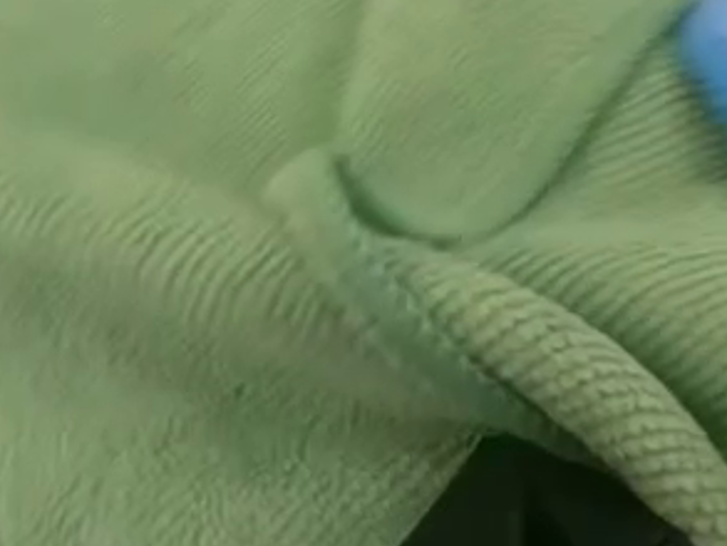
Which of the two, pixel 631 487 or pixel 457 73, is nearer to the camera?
pixel 631 487

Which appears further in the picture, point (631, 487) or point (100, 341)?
point (100, 341)

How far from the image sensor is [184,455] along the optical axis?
0.117m

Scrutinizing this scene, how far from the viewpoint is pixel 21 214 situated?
129 mm

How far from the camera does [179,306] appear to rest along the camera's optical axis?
4.47 inches

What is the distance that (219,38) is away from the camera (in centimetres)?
14.0

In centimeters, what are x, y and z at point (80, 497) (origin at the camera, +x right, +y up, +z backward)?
(-4.1, -3.3, -11.8)

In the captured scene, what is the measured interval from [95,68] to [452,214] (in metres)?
0.073

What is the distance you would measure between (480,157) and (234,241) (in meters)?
0.036

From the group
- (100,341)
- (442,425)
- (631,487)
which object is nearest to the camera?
(631,487)

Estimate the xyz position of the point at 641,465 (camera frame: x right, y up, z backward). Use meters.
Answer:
(0.030, -0.021, -0.084)

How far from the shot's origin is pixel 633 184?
0.354ft

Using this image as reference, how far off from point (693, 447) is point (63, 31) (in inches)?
4.98

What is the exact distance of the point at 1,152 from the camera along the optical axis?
13.7cm

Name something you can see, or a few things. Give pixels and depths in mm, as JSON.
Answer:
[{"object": "green towel", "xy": [467, 383], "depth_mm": 97}]

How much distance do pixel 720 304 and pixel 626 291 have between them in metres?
0.011

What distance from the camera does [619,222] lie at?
10.3 cm

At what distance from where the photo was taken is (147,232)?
0.116 metres
